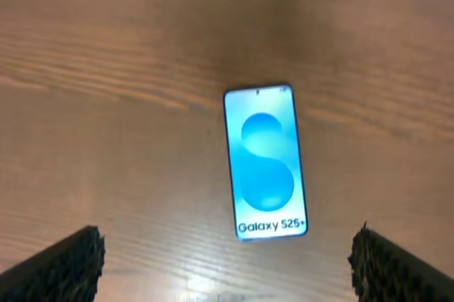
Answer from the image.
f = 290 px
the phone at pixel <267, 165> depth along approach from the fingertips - 19 centimetres
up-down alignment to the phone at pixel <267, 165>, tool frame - down 9 centimetres
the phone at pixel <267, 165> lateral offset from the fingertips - right 4 centimetres
